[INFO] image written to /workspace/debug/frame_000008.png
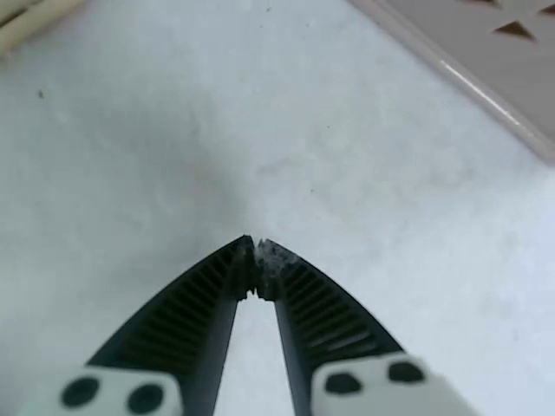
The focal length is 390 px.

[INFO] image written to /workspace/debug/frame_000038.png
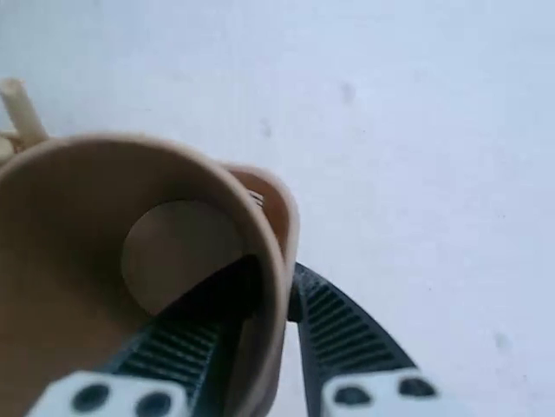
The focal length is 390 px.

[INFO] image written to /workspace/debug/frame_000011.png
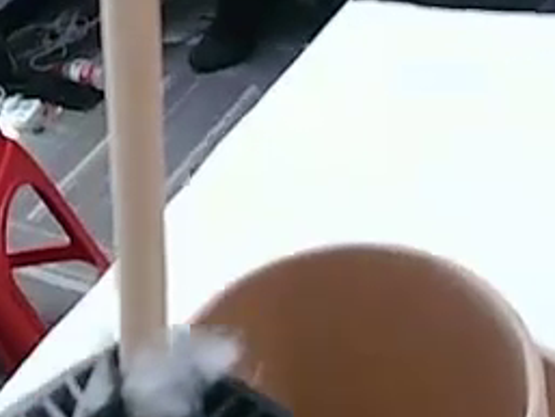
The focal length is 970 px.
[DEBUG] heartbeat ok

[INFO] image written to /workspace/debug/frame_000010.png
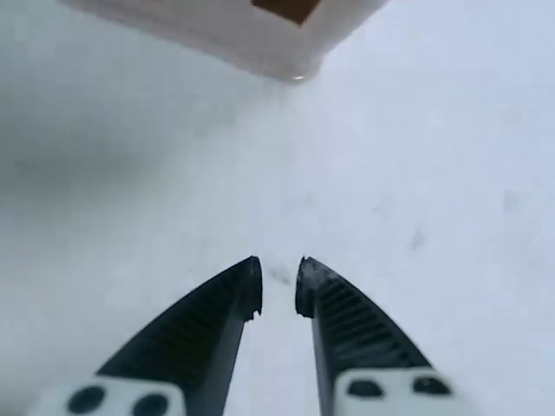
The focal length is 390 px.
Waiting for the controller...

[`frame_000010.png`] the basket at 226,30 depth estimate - 18.1 cm
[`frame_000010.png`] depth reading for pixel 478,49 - 26.1 cm
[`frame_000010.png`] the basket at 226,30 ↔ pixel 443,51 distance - 14.9 cm
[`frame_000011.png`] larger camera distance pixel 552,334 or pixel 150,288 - pixel 552,334
